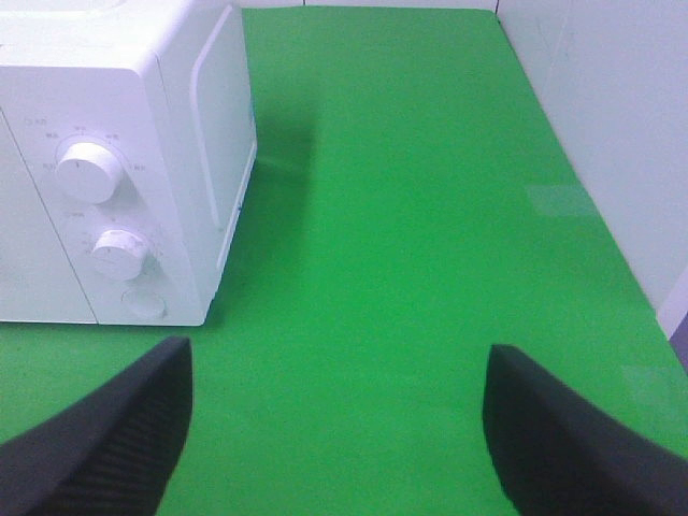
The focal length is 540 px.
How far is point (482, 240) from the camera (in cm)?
56.8
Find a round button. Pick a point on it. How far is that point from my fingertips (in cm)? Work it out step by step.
Where the fingertips would meet: at (345, 378), depth ≈ 12.0 cm
Round button: at (89, 172), depth ≈ 33.7 cm
Ahead = object depth − fingertip depth = 33.7 − 12.0 = 21.7 cm
Right of the fingertips ≈ -15.9 cm
Down from the fingertips ≈ -7.3 cm
Total distance = √(ahead² + right² + down²) = √(21.7² + (-15.9)² + (-7.3)²) = 27.9 cm
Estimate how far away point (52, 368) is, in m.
0.45
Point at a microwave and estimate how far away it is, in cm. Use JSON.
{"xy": [127, 126], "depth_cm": 33.2}
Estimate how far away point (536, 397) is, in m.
0.10
